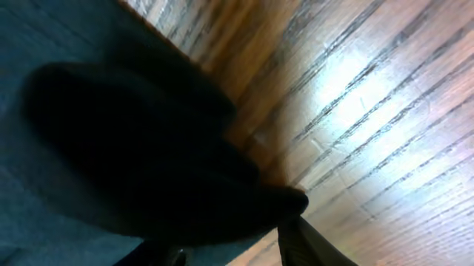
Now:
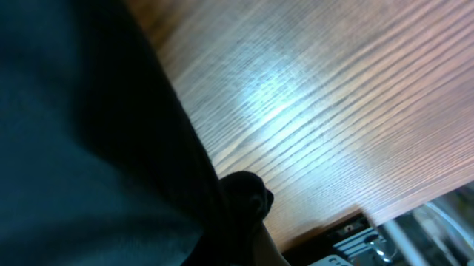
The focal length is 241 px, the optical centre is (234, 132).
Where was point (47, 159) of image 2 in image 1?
out of view
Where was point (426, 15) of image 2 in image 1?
out of view
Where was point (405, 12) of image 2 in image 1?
out of view
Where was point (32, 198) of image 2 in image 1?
out of view
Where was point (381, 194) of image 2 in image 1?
out of view
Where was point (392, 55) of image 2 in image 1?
out of view
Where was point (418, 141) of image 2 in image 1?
out of view
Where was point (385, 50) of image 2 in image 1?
out of view
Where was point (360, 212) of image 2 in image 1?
out of view
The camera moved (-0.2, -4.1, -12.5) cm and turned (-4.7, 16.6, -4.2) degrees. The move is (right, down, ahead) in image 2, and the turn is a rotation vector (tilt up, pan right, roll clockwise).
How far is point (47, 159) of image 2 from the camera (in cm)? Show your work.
Same point in image 1: out of view, so can't triangulate
Depth by eye ≈ 16.2 cm
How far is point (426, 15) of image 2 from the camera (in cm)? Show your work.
Same point in image 1: out of view, so can't triangulate
Depth by eye ≈ 14.1 cm
